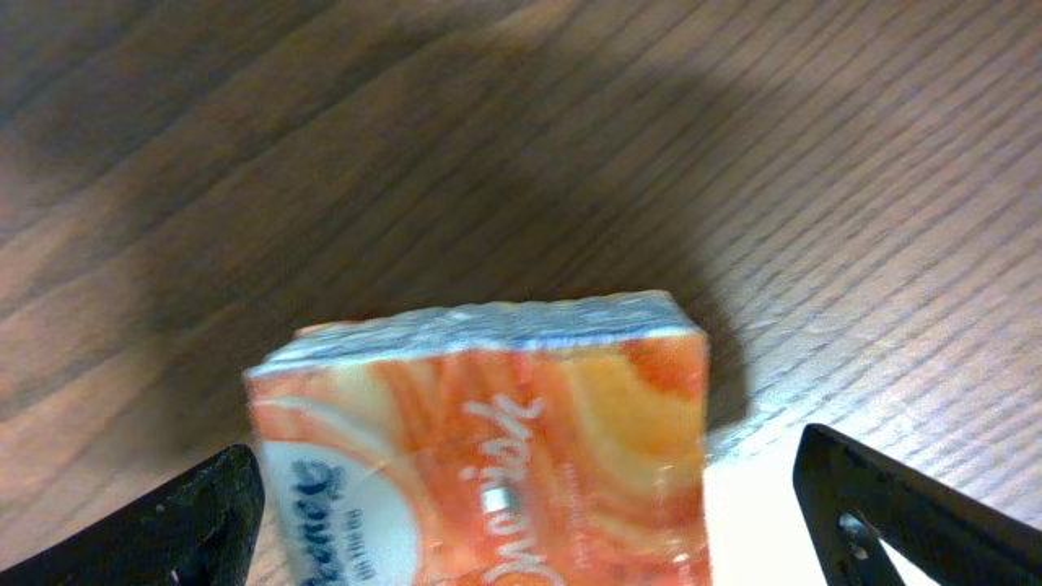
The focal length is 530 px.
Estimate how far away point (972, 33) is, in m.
0.097
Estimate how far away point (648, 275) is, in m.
0.105
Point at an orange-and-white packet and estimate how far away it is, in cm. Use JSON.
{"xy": [482, 430], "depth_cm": 8.0}
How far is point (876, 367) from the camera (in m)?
0.107
